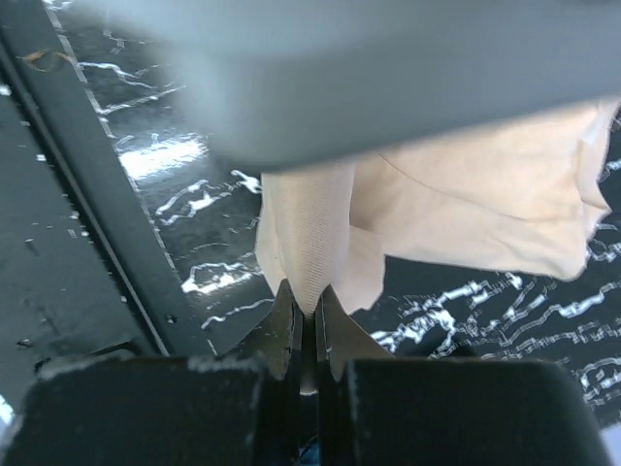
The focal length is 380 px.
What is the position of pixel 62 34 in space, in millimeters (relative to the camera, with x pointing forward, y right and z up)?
(230, -154, 124)

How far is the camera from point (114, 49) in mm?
238

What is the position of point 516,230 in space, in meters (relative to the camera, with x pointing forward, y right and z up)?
(0.321, 0.172, 0.006)

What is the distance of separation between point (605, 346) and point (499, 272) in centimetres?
19.0

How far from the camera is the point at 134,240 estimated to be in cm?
28.1

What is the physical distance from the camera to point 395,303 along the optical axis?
345 mm

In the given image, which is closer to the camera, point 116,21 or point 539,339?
point 116,21

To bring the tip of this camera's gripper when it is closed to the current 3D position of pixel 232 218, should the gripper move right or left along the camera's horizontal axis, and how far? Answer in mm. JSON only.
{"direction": "left", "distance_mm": 60}

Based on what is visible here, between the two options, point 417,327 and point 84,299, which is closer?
point 84,299

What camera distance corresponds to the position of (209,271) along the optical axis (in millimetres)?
300

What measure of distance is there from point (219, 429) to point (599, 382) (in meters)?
0.557

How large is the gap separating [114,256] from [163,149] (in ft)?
0.296

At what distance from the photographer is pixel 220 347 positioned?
325 mm

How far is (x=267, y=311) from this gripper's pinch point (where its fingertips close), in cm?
18.2

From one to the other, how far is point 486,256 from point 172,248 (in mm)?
263

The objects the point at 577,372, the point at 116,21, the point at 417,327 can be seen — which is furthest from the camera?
the point at 577,372

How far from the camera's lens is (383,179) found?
30.0 cm

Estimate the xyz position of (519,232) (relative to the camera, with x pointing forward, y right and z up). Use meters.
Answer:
(0.322, 0.175, 0.004)

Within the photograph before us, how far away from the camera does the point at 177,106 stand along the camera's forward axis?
25.6 centimetres

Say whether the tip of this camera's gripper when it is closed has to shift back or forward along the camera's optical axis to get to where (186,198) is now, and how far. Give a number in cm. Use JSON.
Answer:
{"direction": "forward", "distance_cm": 12.8}

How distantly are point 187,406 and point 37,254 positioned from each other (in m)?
0.300

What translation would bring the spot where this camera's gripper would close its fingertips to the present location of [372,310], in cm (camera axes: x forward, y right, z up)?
(19.4, 5.4, -4.6)

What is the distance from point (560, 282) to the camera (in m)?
0.378

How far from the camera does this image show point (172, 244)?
0.287m

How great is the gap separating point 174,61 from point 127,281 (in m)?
0.164

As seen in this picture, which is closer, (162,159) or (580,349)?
(162,159)

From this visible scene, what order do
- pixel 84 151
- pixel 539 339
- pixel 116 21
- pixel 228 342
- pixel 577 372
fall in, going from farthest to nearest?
pixel 577 372 > pixel 539 339 > pixel 228 342 > pixel 84 151 > pixel 116 21
